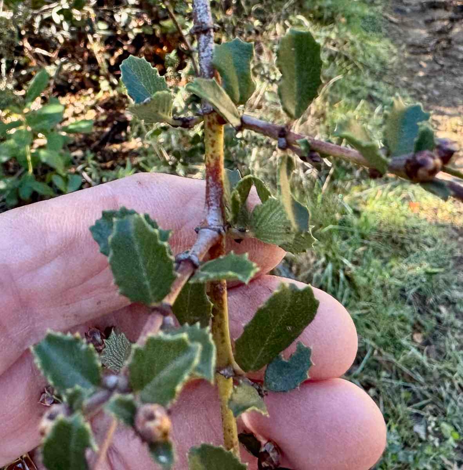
1. Which of the pale green leaf near <298, 71> and the dried seed capsule near <152, 423> is the camera farther from?
The pale green leaf
2. The surface at <166, 285> and the holly-like leaf near <140, 260>: distance?
0.6cm
3. Is the camera closer to the surface at <288, 99> than to the surface at <188, 356>? (yes/no)
No
4. What's the camera depth reading for the holly-like leaf near <140, 260>?
11.7cm
5. Give the depth of the surface at <45, 347> relative to the camera.
10.7cm
6. distance from camera to the surface at <166, 285>?
11.6cm
